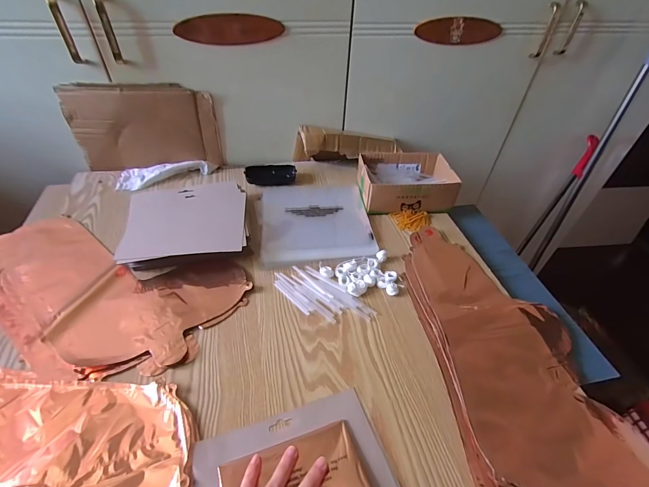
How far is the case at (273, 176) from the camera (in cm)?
73.4
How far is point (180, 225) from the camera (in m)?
0.562
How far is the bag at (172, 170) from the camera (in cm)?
71.5
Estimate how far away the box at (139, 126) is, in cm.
68.6
